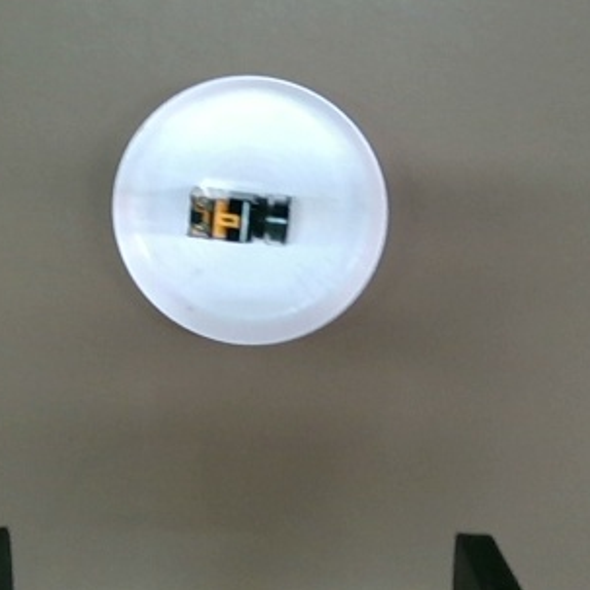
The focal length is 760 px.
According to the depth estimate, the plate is 536 millimetres from the camera.
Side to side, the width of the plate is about 187 millimetres.
